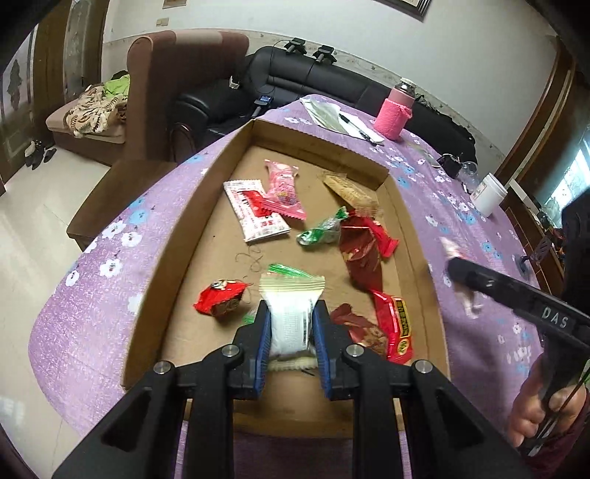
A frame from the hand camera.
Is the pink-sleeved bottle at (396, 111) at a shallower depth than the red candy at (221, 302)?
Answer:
no
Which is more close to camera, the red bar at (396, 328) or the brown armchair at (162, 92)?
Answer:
red bar
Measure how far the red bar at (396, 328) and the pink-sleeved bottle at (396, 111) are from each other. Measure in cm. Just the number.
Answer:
55
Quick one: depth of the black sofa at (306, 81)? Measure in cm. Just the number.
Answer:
120
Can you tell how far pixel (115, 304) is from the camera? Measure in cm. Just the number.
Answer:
11
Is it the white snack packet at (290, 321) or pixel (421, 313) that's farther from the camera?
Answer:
pixel (421, 313)
